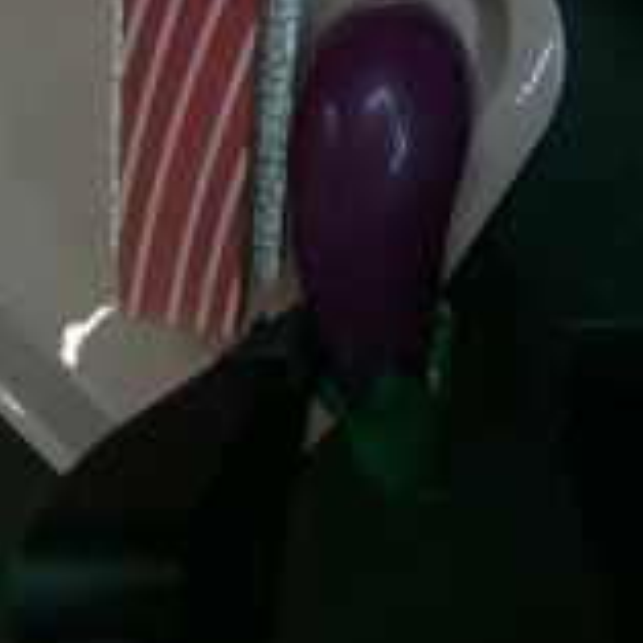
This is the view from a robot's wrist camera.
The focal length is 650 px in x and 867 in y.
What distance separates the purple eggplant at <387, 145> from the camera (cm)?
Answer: 11.9
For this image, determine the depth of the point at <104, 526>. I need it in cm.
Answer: 7.7
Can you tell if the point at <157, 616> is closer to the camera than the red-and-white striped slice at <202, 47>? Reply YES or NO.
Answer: YES
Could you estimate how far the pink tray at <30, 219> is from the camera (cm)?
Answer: 17.7
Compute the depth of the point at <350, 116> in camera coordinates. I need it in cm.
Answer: 12.0
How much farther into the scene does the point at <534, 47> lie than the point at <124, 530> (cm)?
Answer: 6.2
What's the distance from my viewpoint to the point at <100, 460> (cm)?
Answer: 8.8
